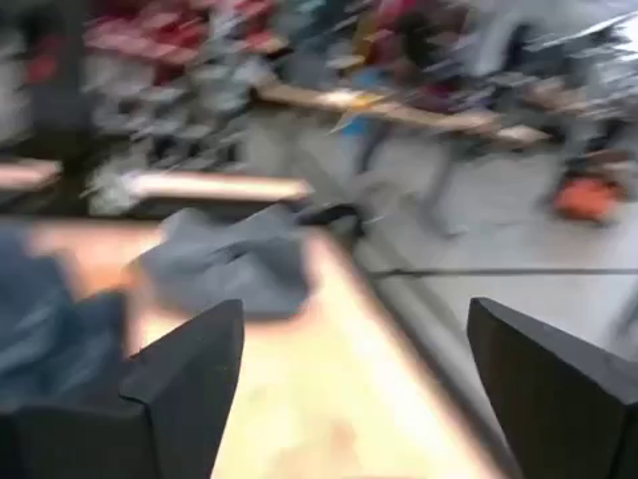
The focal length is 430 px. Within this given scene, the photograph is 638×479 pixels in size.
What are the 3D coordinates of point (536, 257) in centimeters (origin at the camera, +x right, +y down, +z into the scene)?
(151.3, 12.5, 299.5)

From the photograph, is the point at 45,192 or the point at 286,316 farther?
the point at 45,192

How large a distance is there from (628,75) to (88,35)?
549.4cm

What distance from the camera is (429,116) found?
2.493 meters

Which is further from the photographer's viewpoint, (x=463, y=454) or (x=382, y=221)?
(x=382, y=221)

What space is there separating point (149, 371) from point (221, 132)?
225.6 cm

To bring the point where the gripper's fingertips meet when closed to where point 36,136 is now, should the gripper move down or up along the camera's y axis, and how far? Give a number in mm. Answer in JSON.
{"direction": "up", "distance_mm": 142}

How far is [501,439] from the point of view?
14.95 inches

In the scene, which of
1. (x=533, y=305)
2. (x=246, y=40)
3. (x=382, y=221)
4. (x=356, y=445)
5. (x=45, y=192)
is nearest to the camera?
(x=356, y=445)

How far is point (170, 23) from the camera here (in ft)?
6.248

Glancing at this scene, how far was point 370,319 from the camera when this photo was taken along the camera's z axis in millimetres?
523

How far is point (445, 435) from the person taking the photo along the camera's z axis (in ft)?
1.283

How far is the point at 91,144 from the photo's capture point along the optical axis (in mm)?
518

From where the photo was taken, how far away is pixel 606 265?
312.4 cm

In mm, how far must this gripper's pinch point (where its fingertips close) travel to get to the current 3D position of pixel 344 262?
530

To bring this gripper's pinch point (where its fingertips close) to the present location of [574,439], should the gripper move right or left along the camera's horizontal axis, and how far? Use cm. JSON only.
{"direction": "right", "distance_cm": 3.2}

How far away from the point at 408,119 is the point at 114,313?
2.284 metres

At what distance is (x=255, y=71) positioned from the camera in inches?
82.77

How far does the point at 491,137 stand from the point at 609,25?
3.069 metres

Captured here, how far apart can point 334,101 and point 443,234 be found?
128.7cm

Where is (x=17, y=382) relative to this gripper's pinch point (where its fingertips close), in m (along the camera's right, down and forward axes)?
(-0.179, 0.062, 0.126)

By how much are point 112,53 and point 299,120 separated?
1.079 m

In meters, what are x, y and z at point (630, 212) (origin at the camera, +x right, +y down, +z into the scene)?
(3.227, -0.282, 4.446)

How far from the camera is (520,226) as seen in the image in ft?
11.333

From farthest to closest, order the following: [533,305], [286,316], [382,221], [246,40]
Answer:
1. [382,221]
2. [533,305]
3. [246,40]
4. [286,316]

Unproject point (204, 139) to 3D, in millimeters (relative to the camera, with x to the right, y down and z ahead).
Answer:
(-590, -513, 2180)

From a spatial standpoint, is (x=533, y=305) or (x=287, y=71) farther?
(x=533, y=305)
